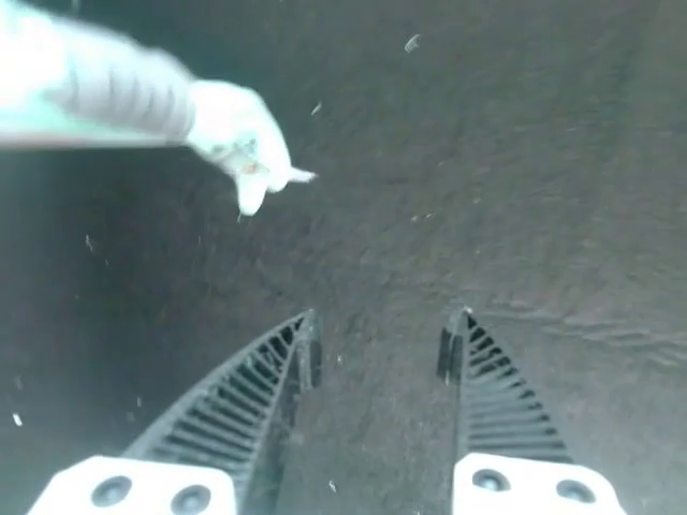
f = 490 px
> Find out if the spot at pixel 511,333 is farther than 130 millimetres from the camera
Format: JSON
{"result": true}
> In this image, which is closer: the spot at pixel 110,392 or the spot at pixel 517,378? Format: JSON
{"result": "spot at pixel 517,378"}
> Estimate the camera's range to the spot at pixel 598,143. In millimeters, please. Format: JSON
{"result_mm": 276}
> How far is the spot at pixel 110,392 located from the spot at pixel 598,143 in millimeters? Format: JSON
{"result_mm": 311}
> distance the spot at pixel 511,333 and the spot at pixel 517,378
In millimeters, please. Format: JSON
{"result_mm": 186}
